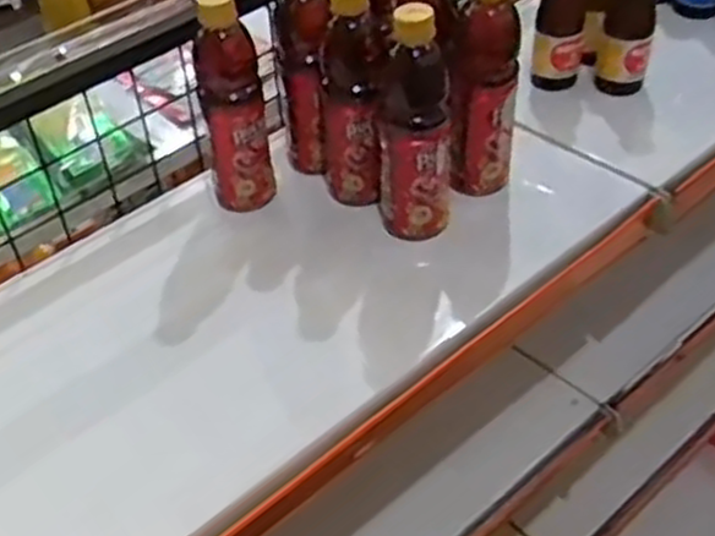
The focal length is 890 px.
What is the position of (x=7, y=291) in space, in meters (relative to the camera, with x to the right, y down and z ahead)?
(-0.291, 0.020, 0.720)

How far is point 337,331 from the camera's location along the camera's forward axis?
67.2cm

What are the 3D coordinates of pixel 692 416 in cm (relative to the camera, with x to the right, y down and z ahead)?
(61.8, 27.6, 169.5)

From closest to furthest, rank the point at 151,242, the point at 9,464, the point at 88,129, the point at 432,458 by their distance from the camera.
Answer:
the point at 9,464
the point at 151,242
the point at 88,129
the point at 432,458

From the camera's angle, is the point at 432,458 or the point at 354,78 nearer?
the point at 354,78

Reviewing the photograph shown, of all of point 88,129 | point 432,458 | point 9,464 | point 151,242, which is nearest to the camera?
point 9,464

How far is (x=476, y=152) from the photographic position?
75.0cm

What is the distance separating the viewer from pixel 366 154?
29.34 inches

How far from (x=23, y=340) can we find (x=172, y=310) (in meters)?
0.12

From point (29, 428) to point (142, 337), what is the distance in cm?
11.2

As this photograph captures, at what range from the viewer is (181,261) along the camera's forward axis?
73.6 cm

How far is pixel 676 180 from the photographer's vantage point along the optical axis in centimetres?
76.4

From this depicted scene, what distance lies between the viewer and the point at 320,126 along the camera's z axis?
0.78 meters

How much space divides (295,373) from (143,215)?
0.24 metres

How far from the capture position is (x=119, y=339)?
691 mm

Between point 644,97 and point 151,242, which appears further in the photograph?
point 644,97

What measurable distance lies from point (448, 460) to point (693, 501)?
2.961ft

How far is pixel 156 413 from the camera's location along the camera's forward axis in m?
0.68

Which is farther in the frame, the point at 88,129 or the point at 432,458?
the point at 432,458

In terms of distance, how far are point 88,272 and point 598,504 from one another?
1.21 metres

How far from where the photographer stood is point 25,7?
2301 mm

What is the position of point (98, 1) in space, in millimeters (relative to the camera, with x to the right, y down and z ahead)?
(-598, -615, 2023)

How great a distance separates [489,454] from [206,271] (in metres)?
0.43
